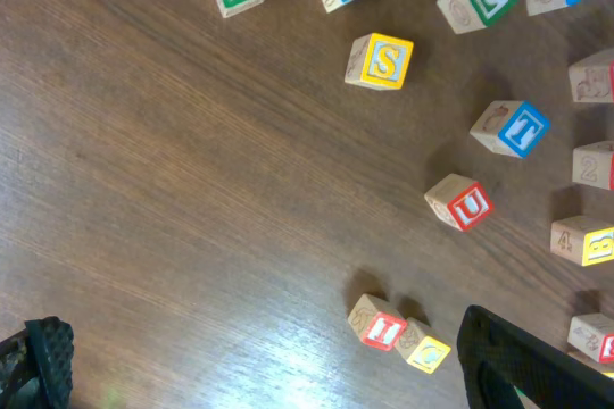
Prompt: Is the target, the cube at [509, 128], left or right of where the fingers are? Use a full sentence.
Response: Measured against the claw, the cube at [509, 128] lies right.

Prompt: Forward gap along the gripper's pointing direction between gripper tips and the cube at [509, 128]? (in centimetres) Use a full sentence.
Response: The fingertips would draw level with the cube at [509, 128] after a forward move of 19.1 cm.

